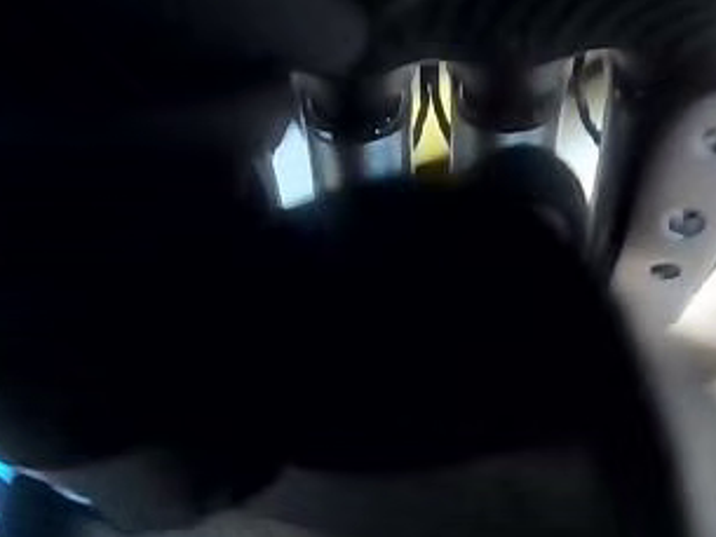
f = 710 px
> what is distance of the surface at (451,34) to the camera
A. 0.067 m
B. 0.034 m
A
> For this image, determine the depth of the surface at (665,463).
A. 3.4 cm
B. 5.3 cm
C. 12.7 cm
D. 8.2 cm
D
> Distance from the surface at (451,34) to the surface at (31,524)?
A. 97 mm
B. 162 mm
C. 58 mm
A
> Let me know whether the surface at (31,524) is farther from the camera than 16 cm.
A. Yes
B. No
B
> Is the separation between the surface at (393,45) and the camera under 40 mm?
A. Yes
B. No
B
